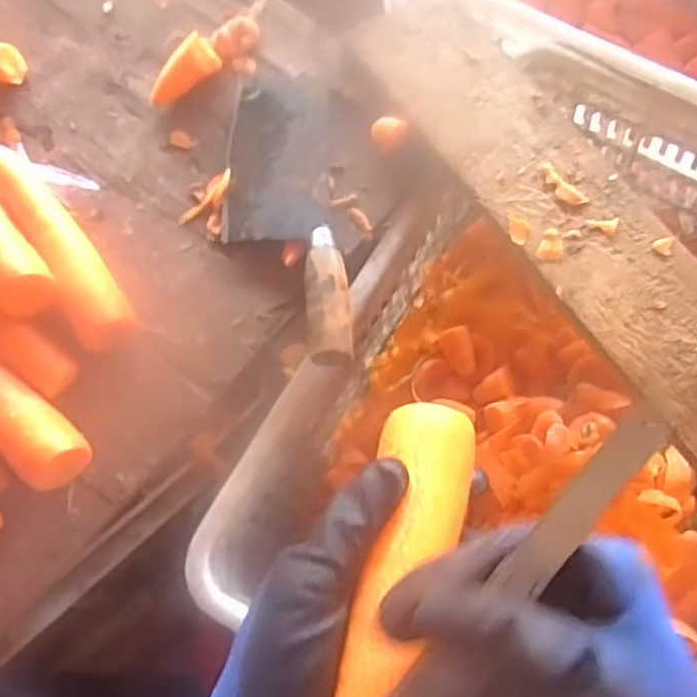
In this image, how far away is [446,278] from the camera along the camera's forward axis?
0.680 metres

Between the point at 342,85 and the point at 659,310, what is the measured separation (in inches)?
12.30

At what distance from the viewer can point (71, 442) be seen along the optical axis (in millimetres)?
516

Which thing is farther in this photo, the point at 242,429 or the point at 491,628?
the point at 242,429

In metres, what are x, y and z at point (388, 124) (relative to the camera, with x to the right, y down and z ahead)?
(0.034, -0.170, 0.579)

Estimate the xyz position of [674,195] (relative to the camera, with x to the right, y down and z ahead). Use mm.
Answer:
(307, -144, 665)

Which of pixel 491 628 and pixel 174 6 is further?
pixel 174 6

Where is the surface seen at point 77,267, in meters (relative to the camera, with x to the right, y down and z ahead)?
(-0.182, -0.054, 0.553)

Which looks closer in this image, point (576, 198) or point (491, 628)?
point (491, 628)

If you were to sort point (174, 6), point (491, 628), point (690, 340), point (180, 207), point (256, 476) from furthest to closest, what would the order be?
point (174, 6) > point (180, 207) > point (256, 476) > point (690, 340) > point (491, 628)

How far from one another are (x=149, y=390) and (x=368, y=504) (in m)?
0.280

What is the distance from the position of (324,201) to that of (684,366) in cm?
29.1

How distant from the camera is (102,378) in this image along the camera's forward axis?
0.546 meters

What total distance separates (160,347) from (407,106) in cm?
25.9

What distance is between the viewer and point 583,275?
0.523 m

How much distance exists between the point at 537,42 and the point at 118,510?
1.607 feet

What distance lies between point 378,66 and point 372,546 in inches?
16.42

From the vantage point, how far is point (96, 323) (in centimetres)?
54.5

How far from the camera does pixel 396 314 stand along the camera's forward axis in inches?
25.86

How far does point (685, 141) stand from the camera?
0.597m

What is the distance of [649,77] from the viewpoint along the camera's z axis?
588mm

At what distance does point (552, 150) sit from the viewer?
0.559 m

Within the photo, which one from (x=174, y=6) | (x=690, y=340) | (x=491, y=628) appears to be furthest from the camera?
(x=174, y=6)
